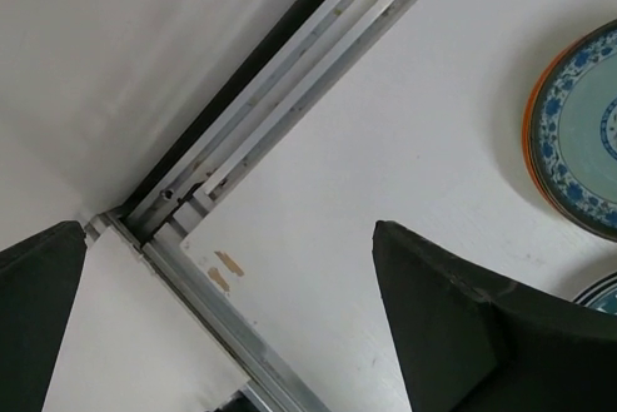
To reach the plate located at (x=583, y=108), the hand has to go right.
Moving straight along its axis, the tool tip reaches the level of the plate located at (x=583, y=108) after 0.16 m.
